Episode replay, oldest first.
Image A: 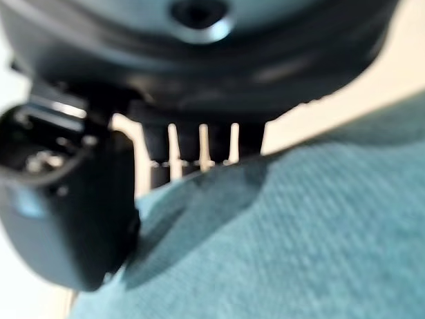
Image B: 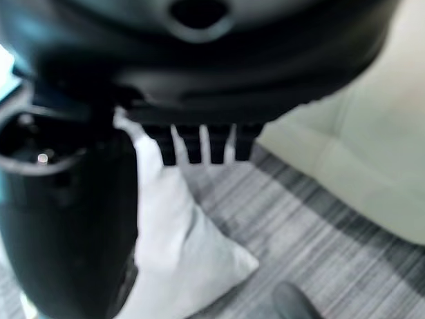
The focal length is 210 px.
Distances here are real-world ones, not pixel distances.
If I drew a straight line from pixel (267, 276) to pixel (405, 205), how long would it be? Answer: approx 27.0 centimeters
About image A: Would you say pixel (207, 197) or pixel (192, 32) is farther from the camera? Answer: My answer is pixel (207, 197).
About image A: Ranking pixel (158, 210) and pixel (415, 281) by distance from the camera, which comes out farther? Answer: Pixel (158, 210).
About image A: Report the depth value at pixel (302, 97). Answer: It's roughly 6.5 centimeters from the lens.
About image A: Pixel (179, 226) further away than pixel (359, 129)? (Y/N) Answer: Y
